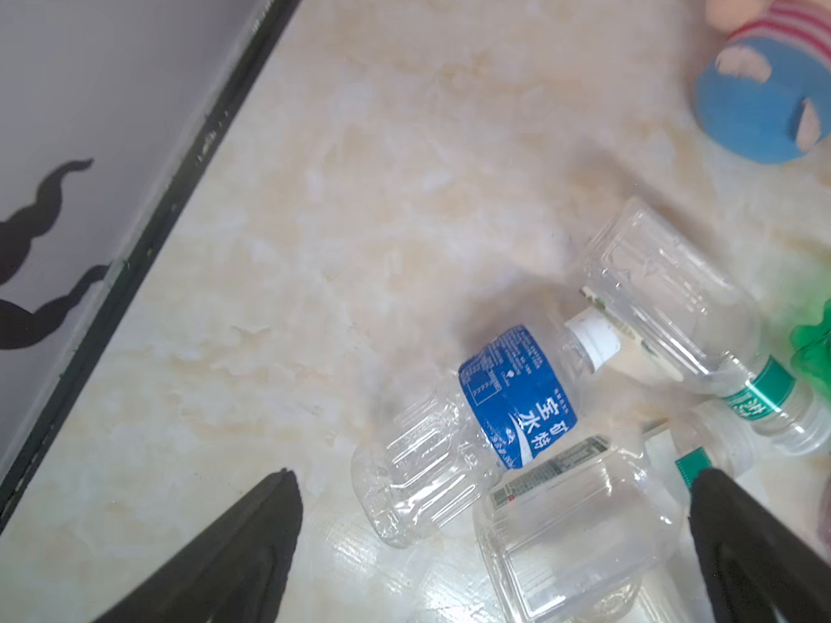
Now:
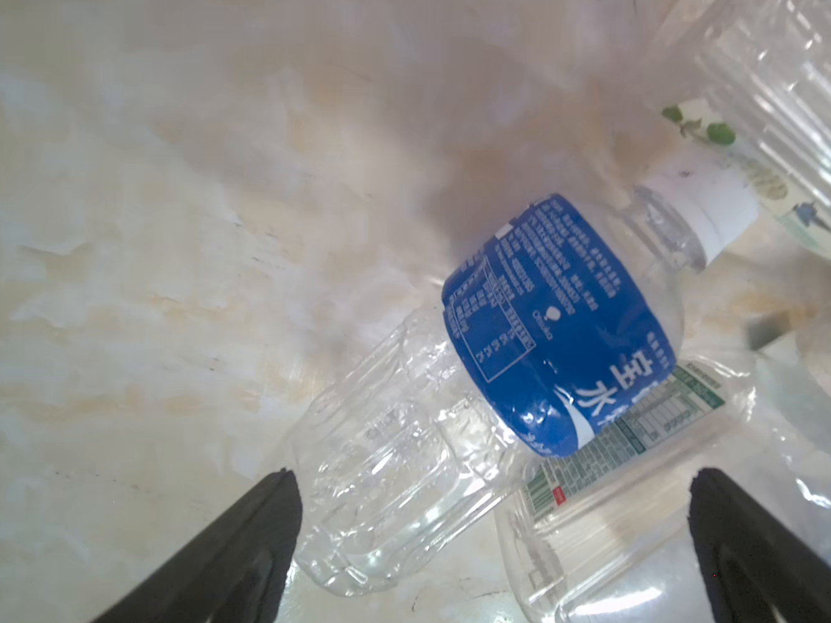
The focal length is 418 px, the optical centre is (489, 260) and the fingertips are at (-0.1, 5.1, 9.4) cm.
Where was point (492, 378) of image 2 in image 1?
[479, 403]
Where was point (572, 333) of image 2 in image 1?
[518, 382]
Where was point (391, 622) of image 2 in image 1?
out of view
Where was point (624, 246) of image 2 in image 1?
[548, 349]
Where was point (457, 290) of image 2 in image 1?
[466, 366]
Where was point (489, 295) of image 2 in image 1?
[482, 365]
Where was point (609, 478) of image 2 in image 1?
[540, 487]
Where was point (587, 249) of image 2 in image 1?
[529, 346]
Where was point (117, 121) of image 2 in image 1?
[305, 268]
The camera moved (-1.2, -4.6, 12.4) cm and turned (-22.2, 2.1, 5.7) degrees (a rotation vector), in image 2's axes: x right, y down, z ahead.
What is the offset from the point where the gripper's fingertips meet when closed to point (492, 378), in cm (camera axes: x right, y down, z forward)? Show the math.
In image 1: (479, 403)
Lens distortion: small
Corrected for the turn = (479, 403) rotated by (22.2, -2.1, -5.7) degrees = (470, 237)
Parallax in y = 237 - 378 = -141 px
Pixels from centre = 237 - 260 = -23 px
Depth = (focal length × move down - pixels from centre × move ahead) / parallax = (418 × (-4.6) - (-23) × 12.4) / (-141) = (-1922.8 - (-285.2)) / (-141) = -1637.6 / (-141) = 11.6 cm
Right of the camera ≈ 0.1 cm
Down from the camera ≈ 3.1 cm
From the fingertips = (right, down, depth) - fingertips = (0.1, 3.1, 11.6) - (-0.1, 5.1, 9.4) = (0.2, -2.0, 2.2) cm
Would closing now pinch that exact spot? no
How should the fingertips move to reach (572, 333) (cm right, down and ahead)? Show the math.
In image 1: (518, 382)
Lens distortion: small, but non-square pixels can throw off triangulation
Depth by eye ≈ 11.3 cm
Right of the camera = (x - centre x) × depth / focal length = (572 - 489) × 11.3 / 418 = 2.2 cm
Down from the camera = (y - centre y) × depth / focal length = (333 - 260) × 11.3 / 418 = 2.0 cm
From the fingertips = (right, down, depth) - fingertips = (2.2, 2.0, 11.3) - (-0.1, 5.1, 9.4) = (2.3, -3.1, 1.9) cm
Would closing now pinch that exact spot? no
